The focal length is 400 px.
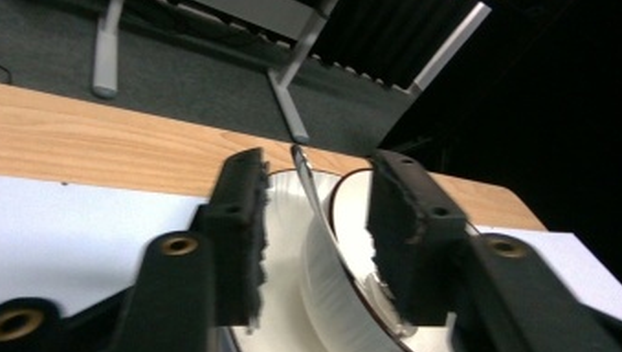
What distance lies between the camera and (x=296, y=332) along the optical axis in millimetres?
194

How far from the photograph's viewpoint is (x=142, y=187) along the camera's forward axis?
240mm

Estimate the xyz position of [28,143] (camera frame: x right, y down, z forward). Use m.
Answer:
(-0.162, -0.018, 0.215)

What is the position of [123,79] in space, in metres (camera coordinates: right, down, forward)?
(-0.617, -0.317, 1.263)

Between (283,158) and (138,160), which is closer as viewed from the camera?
(138,160)

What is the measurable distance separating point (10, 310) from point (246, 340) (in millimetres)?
120

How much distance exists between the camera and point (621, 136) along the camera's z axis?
112.0 centimetres

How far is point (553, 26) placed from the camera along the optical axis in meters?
1.239

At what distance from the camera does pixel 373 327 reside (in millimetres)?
141

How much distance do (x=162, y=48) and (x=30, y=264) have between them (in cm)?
154.6

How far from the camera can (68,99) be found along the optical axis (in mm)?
257

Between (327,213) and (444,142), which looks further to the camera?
(444,142)

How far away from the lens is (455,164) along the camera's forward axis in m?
1.497

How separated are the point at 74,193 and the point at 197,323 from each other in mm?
168

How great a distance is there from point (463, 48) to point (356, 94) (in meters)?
0.925

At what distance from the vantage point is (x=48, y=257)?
15.9 cm

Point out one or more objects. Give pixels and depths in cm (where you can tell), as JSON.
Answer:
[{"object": "spoon handle", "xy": [305, 186]}, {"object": "cup", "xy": [331, 281], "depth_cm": 15.5}]

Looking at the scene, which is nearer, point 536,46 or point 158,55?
point 536,46
